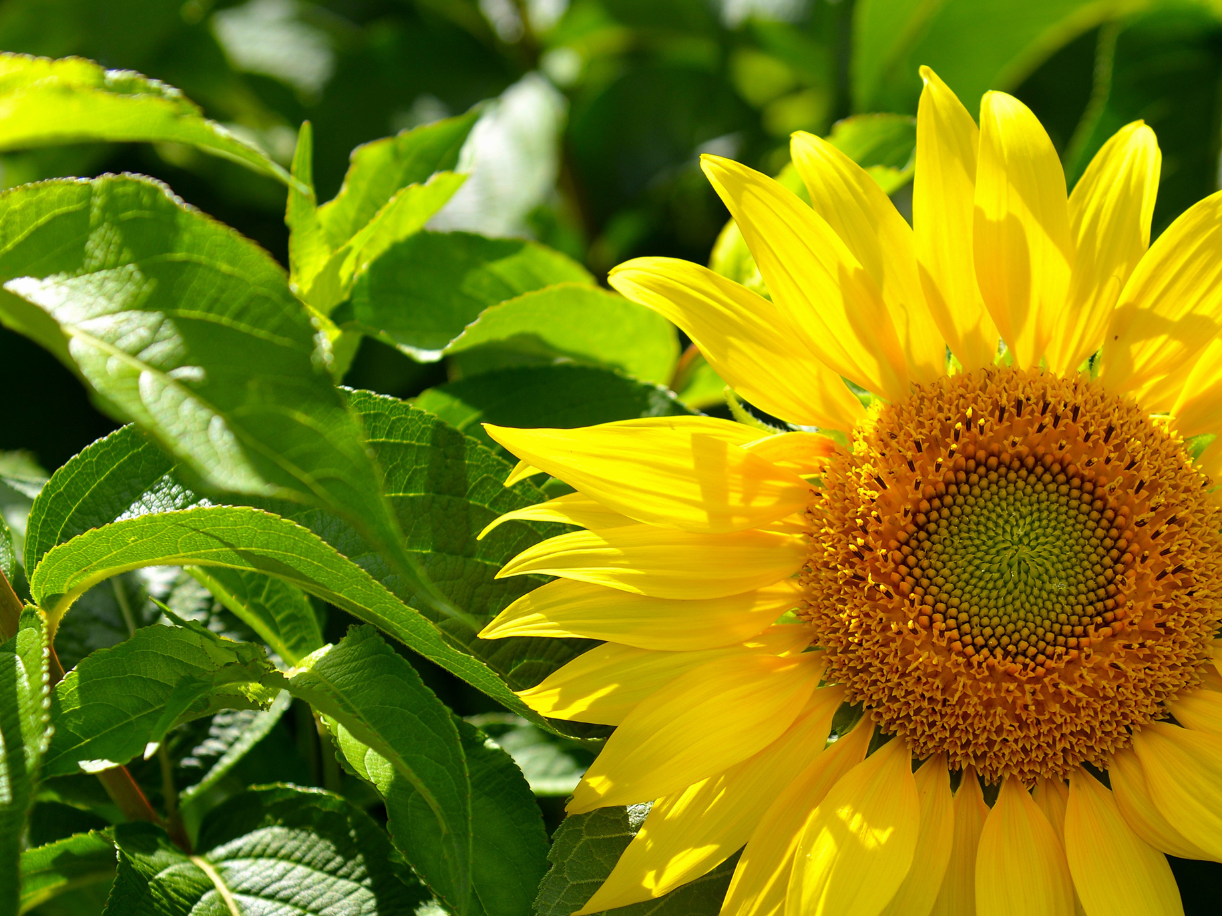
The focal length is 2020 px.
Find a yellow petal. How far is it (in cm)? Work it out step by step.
Location: (676, 469)
Endpoints: (489, 436), (810, 487)
Size in the image = sqrt((810 - 489)**2 + (487 - 436)**2) = 325 px
Physical size ~ 4.6 cm
Distance from the camera = focal length * physical size / size in the image = 2020 * 4.6 / 325 = 28.6 cm
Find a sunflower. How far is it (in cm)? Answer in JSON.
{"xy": [1015, 575], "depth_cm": 30.6}
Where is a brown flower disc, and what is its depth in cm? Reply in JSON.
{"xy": [1015, 571], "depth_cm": 30.7}
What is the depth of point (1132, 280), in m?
0.290
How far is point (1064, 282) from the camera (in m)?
0.290
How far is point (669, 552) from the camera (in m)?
0.290
